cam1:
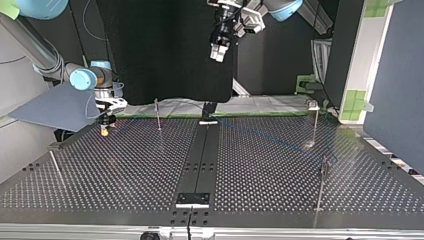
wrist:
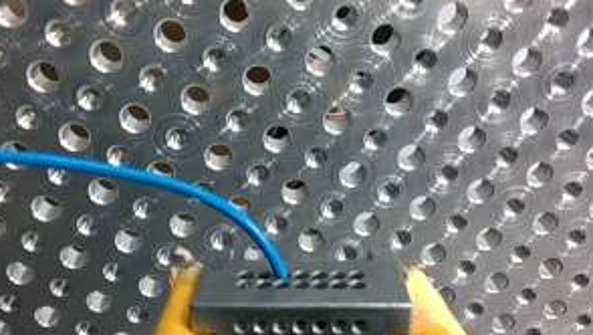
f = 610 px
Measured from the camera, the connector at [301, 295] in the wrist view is 11.4 centimeters away.
